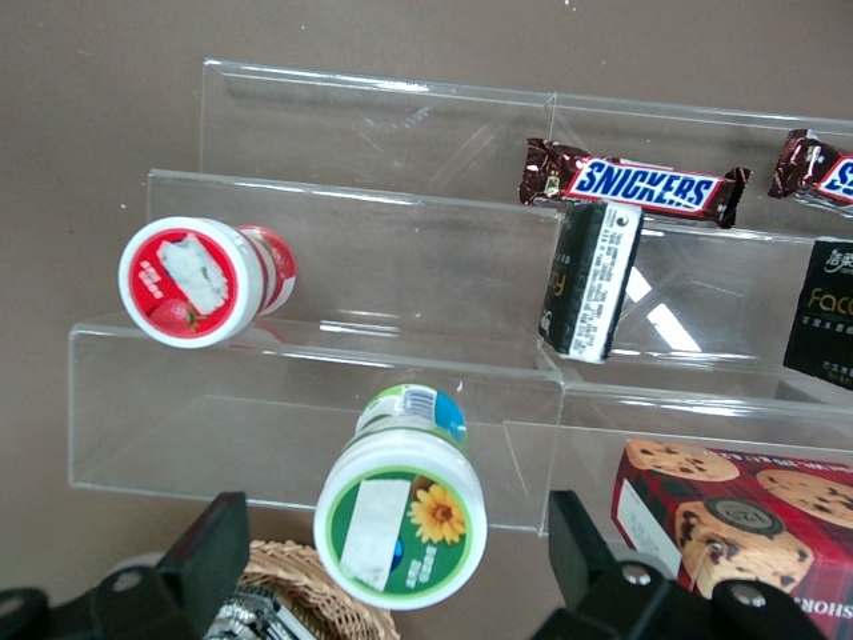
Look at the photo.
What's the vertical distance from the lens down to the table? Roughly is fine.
38 centimeters

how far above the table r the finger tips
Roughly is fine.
24 centimeters

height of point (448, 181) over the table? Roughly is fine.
0 centimeters

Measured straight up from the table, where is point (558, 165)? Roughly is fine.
4 centimeters

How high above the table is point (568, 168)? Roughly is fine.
4 centimeters

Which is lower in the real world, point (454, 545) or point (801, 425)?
point (801, 425)

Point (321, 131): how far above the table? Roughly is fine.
0 centimeters

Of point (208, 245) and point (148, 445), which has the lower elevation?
point (148, 445)

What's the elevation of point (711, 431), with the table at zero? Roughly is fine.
15 centimeters

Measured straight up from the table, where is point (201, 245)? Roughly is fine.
17 centimeters

